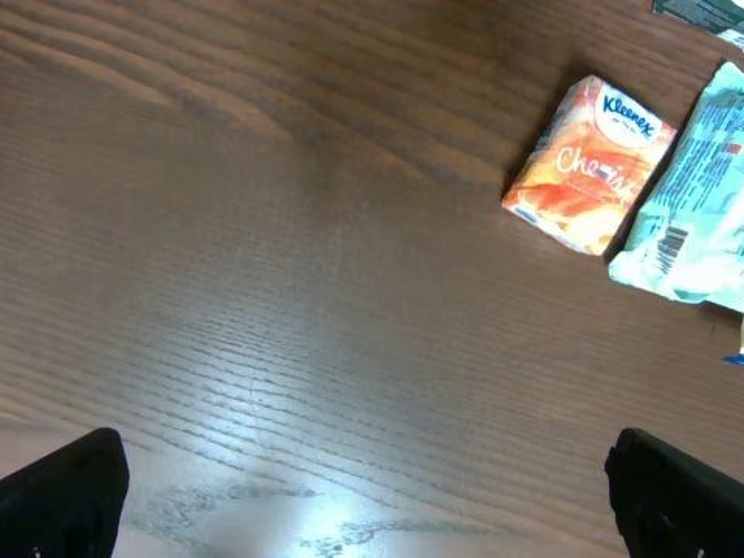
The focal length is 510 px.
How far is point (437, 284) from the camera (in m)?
0.274
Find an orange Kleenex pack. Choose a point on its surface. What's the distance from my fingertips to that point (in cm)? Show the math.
Where the fingertips would meet: at (358, 458), depth ≈ 9.5 cm
Orange Kleenex pack: at (605, 141), depth ≈ 23.9 cm
Ahead = object depth - fingertip depth = 23.9 - 9.5 = 14.4 cm
Right of the fingertips ≈ 11.6 cm
Down from the fingertips ≈ -10.0 cm
Total distance = √(ahead² + right² + down²) = √(14.4² + 11.6² + (-10.0)²) = 21.0 cm
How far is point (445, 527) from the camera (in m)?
0.288
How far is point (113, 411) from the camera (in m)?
0.271
